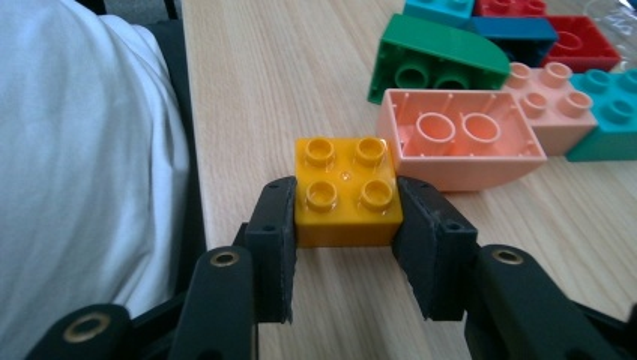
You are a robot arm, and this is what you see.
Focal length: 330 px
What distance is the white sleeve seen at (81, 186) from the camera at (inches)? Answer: 5.3in.
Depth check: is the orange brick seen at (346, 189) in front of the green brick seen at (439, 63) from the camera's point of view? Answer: Yes.
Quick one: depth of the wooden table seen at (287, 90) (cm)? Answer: 15.0cm.
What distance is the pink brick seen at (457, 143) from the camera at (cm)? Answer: 9.7cm.
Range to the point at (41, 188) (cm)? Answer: 12.3cm.
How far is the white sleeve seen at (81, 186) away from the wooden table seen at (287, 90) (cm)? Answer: 9.6cm.
